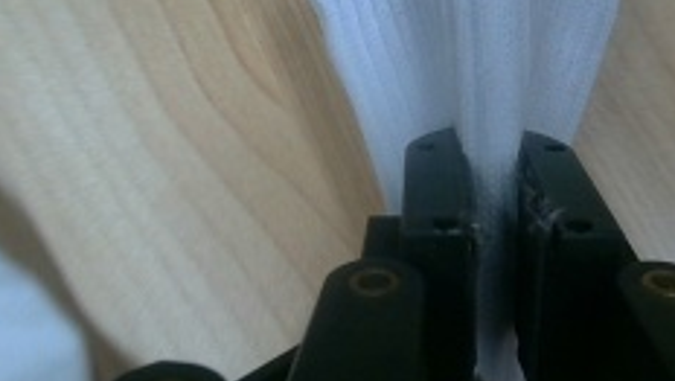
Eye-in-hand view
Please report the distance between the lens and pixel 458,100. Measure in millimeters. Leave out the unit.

104

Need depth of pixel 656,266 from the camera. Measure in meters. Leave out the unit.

0.071

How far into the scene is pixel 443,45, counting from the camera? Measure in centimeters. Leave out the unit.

10.5

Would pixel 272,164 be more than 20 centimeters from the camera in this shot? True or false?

False.

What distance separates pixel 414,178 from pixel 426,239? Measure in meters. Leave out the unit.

0.015

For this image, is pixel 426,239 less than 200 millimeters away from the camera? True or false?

True.

